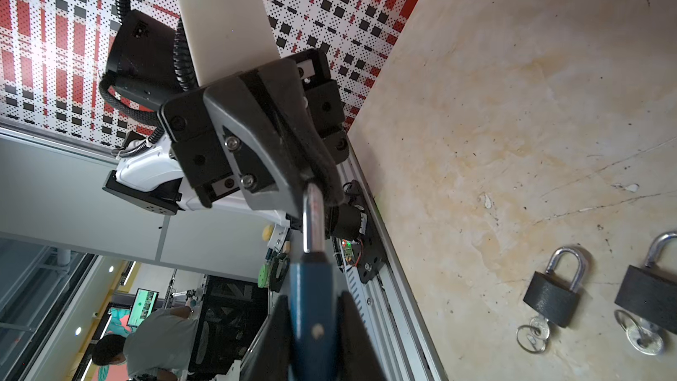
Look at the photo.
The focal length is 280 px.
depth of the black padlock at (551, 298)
I'd estimate 23.4 centimetres.
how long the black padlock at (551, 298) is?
I make the black padlock at (551, 298) about 5.9 centimetres.
